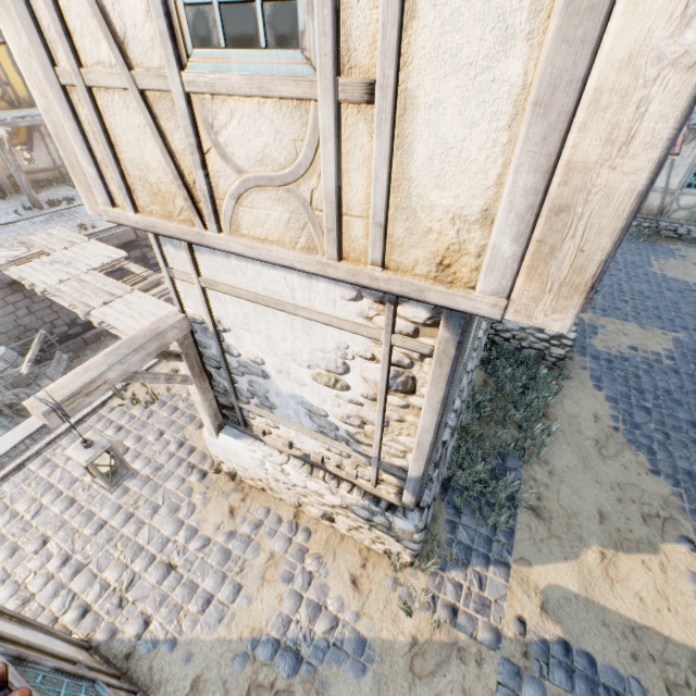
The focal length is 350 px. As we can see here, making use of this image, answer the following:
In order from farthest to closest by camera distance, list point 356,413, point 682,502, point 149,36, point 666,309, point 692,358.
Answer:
point 666,309 → point 692,358 → point 682,502 → point 356,413 → point 149,36

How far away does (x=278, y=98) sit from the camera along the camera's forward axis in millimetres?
1827

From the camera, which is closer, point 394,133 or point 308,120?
point 394,133

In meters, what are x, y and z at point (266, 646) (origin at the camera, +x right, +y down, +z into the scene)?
(-0.93, 3.41, 3.98)

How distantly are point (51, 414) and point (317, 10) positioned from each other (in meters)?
3.28

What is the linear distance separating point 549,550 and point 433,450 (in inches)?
111

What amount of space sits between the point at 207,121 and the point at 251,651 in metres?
5.17

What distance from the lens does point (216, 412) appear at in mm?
4801

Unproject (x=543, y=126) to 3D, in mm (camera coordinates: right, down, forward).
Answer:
(792, -897, 1411)

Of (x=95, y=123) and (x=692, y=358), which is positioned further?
(x=692, y=358)

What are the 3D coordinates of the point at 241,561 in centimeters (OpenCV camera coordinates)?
(-141, 285, 464)

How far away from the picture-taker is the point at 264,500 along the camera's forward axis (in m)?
5.26

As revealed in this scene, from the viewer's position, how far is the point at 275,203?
226 cm

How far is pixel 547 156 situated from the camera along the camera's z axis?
146 cm

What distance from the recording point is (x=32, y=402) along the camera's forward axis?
282cm

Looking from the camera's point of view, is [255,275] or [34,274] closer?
[255,275]

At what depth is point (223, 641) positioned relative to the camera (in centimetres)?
402

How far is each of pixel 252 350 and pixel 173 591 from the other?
10.9 feet

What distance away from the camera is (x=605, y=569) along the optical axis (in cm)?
458

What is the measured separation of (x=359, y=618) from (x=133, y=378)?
149 inches

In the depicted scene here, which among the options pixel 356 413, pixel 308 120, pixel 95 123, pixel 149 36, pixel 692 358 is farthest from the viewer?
pixel 692 358

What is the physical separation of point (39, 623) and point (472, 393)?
6.70 meters

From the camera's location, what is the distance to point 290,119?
189 centimetres
